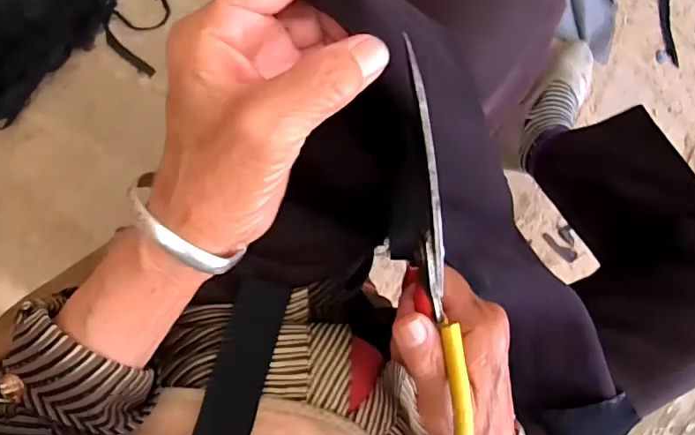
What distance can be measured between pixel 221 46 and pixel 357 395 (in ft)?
0.721

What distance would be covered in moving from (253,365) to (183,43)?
0.637 ft

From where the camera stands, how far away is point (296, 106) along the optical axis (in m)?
0.179

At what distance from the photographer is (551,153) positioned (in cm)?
64.4

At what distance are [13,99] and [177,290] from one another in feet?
1.899

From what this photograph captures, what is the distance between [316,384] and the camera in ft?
1.020

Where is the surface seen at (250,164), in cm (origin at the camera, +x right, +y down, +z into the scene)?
(-3.3, -1.8, 18.2)

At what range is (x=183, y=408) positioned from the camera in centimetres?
29.9

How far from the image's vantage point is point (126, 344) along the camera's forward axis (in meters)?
0.235

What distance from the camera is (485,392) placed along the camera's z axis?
26.5 cm

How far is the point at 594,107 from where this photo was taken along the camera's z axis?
78.2cm

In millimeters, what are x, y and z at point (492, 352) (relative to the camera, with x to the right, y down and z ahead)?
(77, 67, 267)

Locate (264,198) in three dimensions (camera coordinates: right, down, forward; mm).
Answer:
(-30, -7, 199)

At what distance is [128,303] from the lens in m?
0.216

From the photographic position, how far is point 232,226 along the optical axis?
0.201 meters

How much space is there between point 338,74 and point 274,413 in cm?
20.0
